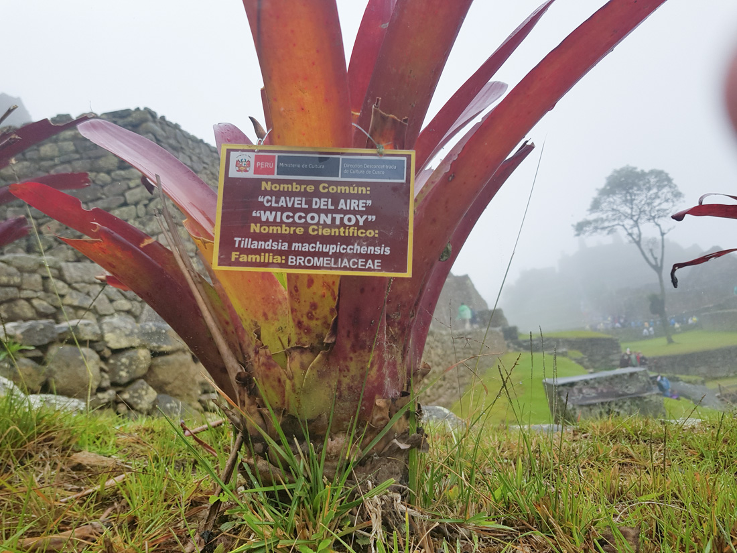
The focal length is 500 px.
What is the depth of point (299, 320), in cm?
50.9
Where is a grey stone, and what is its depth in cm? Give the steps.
Pixel: (176, 377)
Endpoints: (151, 362), (199, 390)
Apparent size = sqrt((199 - 151)^2 + (390 - 362)^2) = 56 px
Physical size ≈ 27.8 cm
Depth = focal length * physical size / apparent size = 500 * 27.8 / 56 = 248.2 cm
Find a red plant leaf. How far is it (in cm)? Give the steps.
Pixel: (157, 294)
Endpoints: (96, 232), (235, 396)
Apparent size = sqrt((235 - 96)^2 + (396 - 232)^2) = 215 px
Physical size ≈ 23.9 cm
Depth = focal length * physical size / apparent size = 500 * 23.9 / 215 = 55.6 cm
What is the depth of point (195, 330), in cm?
56.4
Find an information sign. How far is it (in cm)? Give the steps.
Pixel: (315, 211)
Endpoints: (218, 208), (411, 214)
Apparent size = sqrt((411 - 218)^2 + (214 - 208)^2) = 193 px
Physical size ≈ 18.5 cm
Depth = focal length * physical size / apparent size = 500 * 18.5 / 193 = 47.9 cm
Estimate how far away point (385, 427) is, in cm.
49.7
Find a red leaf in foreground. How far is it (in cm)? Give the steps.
Pixel: (457, 245)
Endpoints: (405, 346), (525, 142)
Apparent size = sqrt((525 - 405)^2 + (346 - 142)^2) = 237 px
Physical size ≈ 29.4 cm
Depth = focal length * physical size / apparent size = 500 * 29.4 / 237 = 62.0 cm
